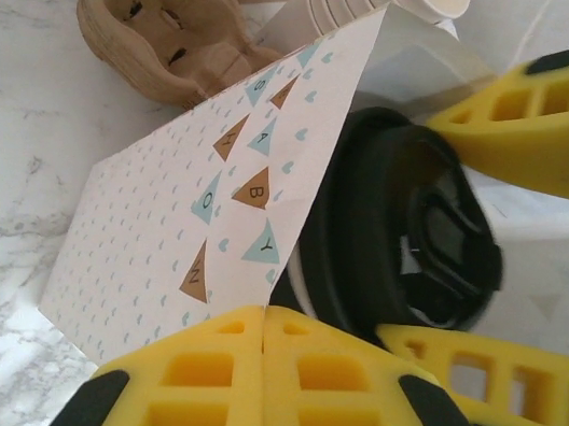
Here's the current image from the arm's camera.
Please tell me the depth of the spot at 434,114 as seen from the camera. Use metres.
Approx. 0.154 m.
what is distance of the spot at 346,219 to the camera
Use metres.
Approx. 0.115 m.
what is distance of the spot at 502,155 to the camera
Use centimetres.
Approx. 13.8 cm.
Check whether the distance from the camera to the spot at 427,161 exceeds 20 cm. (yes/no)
No.
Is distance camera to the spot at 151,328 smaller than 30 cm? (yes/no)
Yes.
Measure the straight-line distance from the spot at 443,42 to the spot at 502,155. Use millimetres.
Approx. 41 mm.
